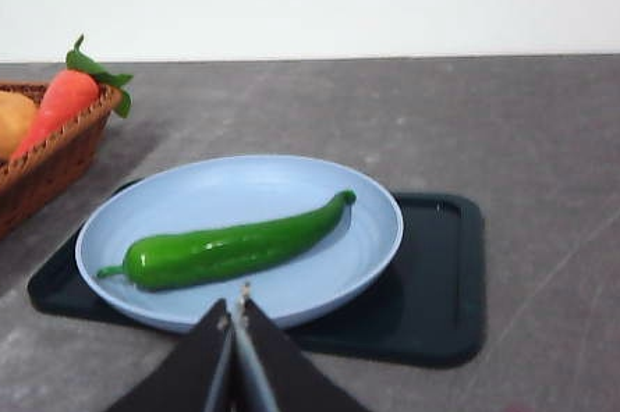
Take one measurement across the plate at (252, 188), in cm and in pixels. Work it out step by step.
True span: about 19.2 cm
Opposite edges: (75, 249), (402, 236)
Span in the image = sqrt((402 - 75)^2 + (249 - 236)^2) = 327 px
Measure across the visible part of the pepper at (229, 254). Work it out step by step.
True span: about 2.9 cm
Opposite edges: (224, 228), (235, 276)
Span in the image = sqrt((235 - 224)^2 + (276 - 228)^2) = 49 px
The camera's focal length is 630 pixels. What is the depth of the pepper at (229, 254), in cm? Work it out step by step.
Depth = focal length * true span / span in the image = 630 * 2.9 / 49 = 37.3 cm
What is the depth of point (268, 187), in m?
0.47
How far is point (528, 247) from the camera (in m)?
0.38
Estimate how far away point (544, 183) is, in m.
0.45
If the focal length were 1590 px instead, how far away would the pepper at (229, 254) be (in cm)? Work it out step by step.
Depth = focal length * true span / span in the image = 1590 * 2.9 / 49 = 94.1 cm
